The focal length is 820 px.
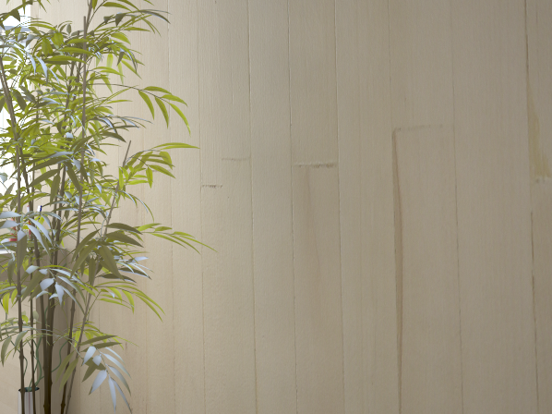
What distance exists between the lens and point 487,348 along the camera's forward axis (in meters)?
1.71

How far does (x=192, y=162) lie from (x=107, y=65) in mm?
417

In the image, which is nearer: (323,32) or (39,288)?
(39,288)

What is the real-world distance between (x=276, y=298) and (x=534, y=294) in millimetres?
816

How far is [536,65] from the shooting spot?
1582 millimetres

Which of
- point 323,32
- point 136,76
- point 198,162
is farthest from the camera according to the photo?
point 136,76

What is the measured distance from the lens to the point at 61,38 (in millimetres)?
1822

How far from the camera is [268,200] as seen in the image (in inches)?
89.4

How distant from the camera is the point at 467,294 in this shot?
68.8 inches

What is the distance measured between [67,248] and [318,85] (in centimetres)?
164

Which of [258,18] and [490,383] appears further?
[258,18]

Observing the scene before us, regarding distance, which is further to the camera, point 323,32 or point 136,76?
point 136,76

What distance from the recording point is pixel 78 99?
2010mm

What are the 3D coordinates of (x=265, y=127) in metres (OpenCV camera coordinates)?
(-0.03, -0.22, 2.26)

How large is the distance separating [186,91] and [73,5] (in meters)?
0.94

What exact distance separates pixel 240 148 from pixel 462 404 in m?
0.97

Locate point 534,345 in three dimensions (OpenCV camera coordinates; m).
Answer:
(0.50, 0.27, 1.63)

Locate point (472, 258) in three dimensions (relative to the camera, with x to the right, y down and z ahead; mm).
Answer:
(409, 105, 1731)

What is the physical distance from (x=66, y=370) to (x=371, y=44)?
1091 mm

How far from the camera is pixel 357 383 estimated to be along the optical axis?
6.64 ft

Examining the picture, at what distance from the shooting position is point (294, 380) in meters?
2.21

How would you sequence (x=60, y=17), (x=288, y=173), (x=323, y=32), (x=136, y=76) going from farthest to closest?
(x=60, y=17) → (x=136, y=76) → (x=288, y=173) → (x=323, y=32)

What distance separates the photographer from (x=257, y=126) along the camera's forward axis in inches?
90.3
